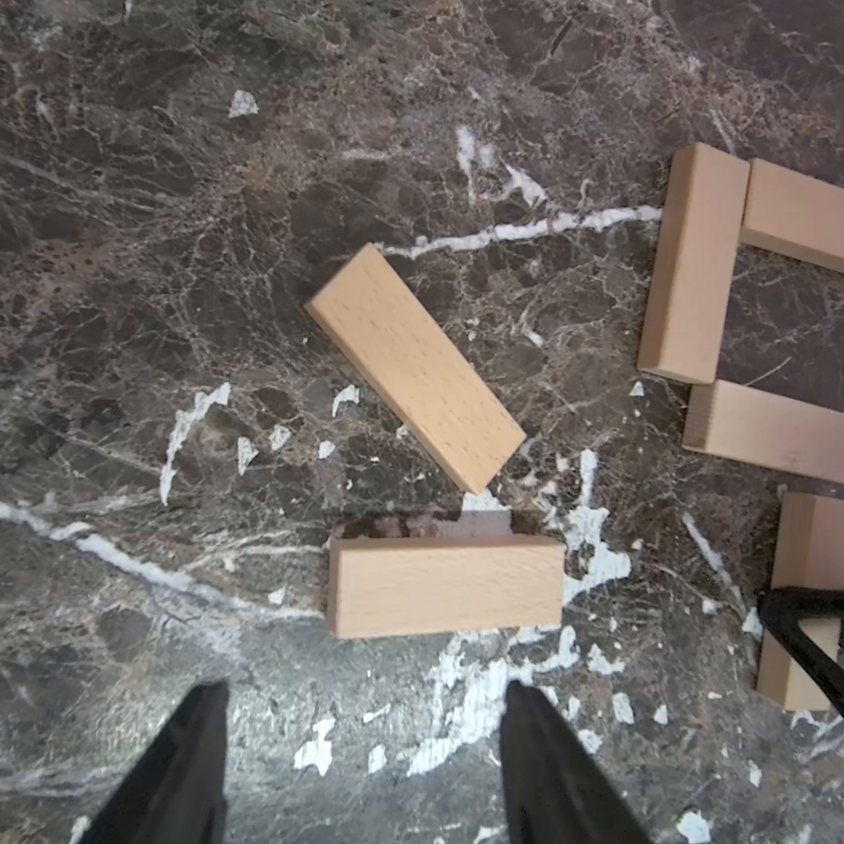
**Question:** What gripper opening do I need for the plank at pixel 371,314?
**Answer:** I'd say 31 millimeters.

